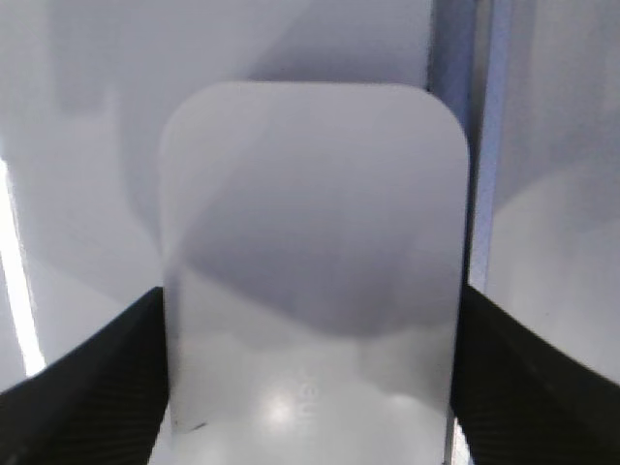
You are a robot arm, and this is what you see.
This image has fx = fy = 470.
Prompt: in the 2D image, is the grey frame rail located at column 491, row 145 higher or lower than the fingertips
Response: In the 2D image, the grey frame rail located at column 491, row 145 appears higher than the fingertips.

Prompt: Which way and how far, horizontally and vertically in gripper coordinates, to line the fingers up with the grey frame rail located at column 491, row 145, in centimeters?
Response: The gripper should go 4.9 centimeters right and 3.7 centimeters up.

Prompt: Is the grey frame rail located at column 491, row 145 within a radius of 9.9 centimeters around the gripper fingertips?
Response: yes

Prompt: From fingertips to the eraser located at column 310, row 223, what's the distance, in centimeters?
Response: 3.3 centimeters in a straight line.

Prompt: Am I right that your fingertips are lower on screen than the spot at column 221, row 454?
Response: No.

